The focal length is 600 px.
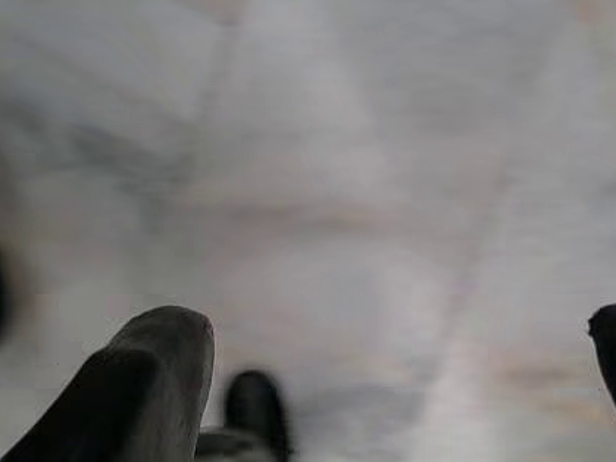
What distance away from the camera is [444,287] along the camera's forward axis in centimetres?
61.1

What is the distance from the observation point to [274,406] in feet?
2.02

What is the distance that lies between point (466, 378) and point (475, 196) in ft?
0.62

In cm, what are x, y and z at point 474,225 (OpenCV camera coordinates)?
(17.2, -0.5, 61.0)

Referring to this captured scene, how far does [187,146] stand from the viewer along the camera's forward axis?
64.1 centimetres

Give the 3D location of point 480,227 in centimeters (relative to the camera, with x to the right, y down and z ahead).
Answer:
(17.8, -0.4, 60.9)

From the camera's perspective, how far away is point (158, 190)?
64.7 cm

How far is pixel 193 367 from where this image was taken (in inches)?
3.54

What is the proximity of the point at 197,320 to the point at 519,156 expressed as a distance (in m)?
0.57

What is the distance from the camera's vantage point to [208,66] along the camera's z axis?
643 millimetres

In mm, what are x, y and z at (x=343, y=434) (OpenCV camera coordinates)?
(37, 215, 615)

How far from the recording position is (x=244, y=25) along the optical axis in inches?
25.03

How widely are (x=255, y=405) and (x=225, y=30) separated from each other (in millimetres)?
397

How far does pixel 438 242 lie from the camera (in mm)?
612

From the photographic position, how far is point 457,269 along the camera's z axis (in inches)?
24.04

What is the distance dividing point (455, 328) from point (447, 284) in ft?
0.15
